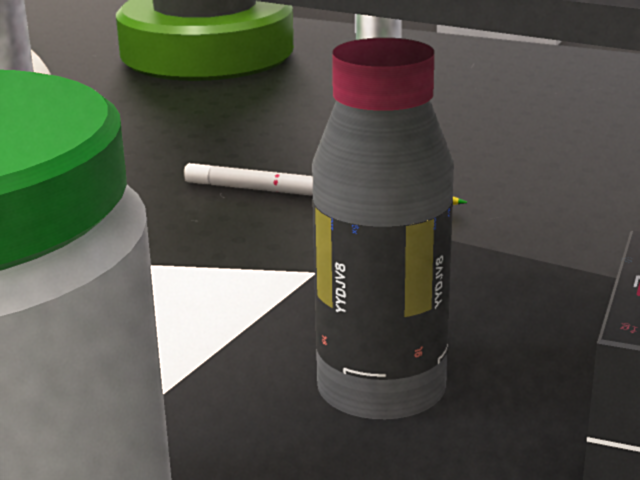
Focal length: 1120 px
Input: Tell me the depth offset from the surface at (607, 396) to the surface at (173, 231). Roughly is fine.
Output: 9 in
Input: What's the depth to the surface at (437, 408)? Roughly is fine.
Output: 14 in
Input: what depth is the bottle at pixel (382, 233) at
Roughly is fine.
Output: 13 in
Input: Find the distance between the surface at (154, 275) and the camera. Roughly is fine.
Output: 18 in
Input: Range to the surface at (439, 193)? Roughly is fine.
Output: 13 in
